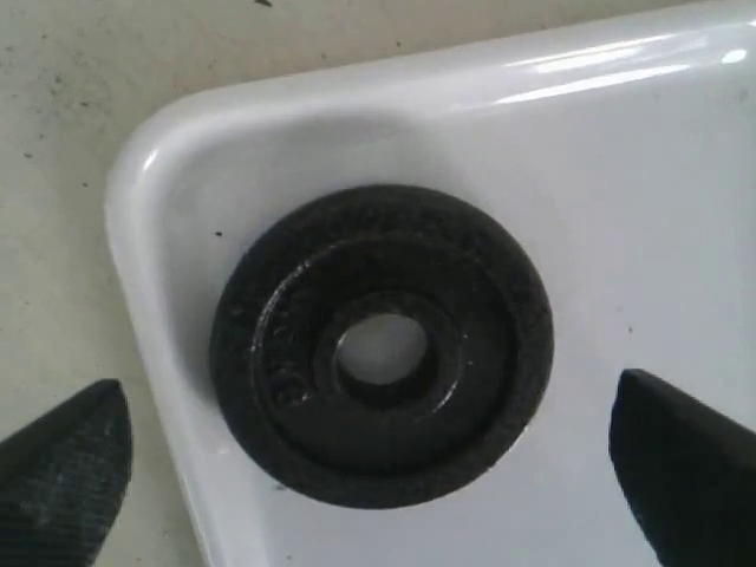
**position of the black disc wrt camera, x right, y down, z forward, units cm?**
(-0.3, -0.1, 14.7)

